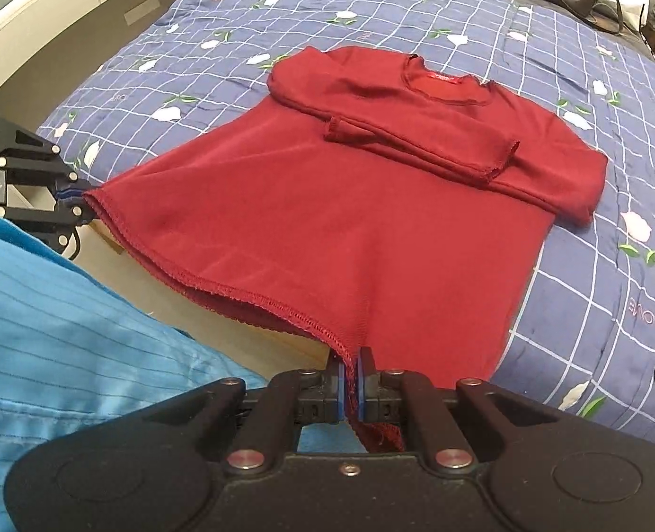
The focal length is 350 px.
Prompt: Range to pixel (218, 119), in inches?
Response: 20.8 inches

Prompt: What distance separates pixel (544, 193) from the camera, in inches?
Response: 14.4 inches

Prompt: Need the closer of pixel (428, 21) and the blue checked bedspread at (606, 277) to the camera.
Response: the blue checked bedspread at (606, 277)

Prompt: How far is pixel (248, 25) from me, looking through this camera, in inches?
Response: 27.6 inches

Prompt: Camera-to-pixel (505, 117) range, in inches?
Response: 17.6 inches

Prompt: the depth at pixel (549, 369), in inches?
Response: 11.5 inches

